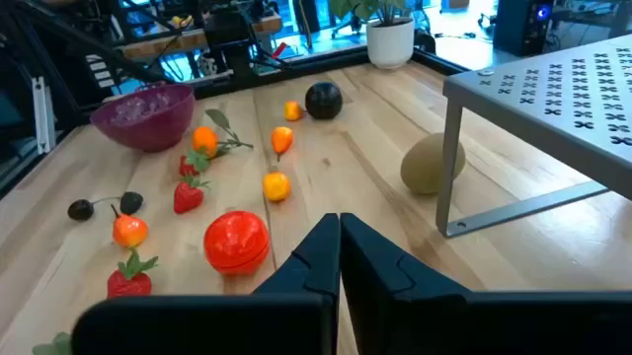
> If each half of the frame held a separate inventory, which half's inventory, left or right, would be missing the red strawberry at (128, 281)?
Right.
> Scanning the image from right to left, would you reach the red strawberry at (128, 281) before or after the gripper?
After.
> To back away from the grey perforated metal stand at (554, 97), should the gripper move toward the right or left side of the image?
Left.
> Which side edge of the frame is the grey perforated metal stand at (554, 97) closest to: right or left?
Right.
